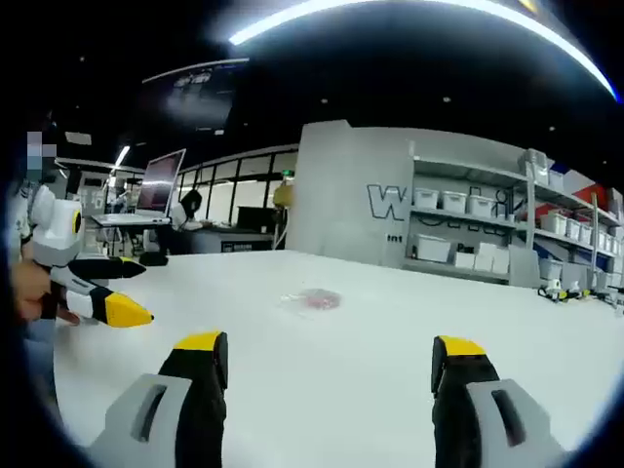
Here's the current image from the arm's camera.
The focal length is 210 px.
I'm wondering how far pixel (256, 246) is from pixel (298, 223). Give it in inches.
28.7 inches
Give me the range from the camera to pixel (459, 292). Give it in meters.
0.569 meters
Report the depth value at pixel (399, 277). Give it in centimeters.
74.8 centimeters
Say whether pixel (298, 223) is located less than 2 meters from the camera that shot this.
no
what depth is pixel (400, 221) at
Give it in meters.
2.616 meters
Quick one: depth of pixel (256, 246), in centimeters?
265.2 centimeters
